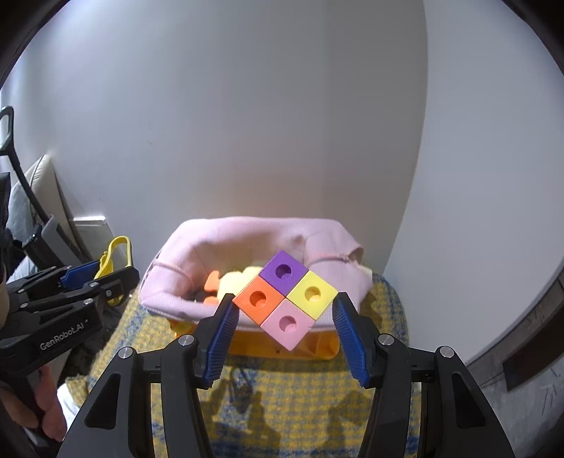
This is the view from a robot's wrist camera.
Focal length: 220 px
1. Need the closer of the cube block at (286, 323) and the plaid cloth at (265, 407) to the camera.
The cube block
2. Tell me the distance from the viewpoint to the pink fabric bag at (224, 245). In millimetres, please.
Around 369 mm
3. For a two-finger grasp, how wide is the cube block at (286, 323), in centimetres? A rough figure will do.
Around 2 cm
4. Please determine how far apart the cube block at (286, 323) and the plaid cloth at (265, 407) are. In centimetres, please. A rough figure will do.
Around 27 cm
